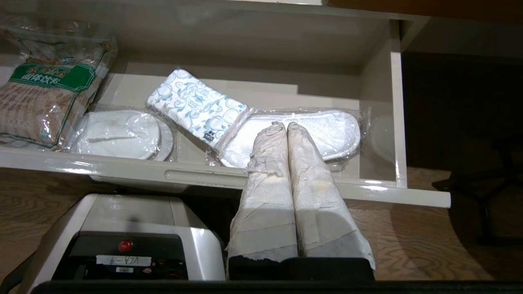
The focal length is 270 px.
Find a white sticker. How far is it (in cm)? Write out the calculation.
Position in the image: (104, 259)
Opposite edges: (96, 259), (151, 261)
Size in the image = √((151 - 96)² + (261 - 259)²) = 55 px
Actual size ≈ 12.6 cm
Depth = focal length × actual size / size in the image = 270 × 12.6 / 55 = 61.9 cm
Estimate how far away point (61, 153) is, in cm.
36.8
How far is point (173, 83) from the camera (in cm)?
52.3
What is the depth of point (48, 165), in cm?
35.2
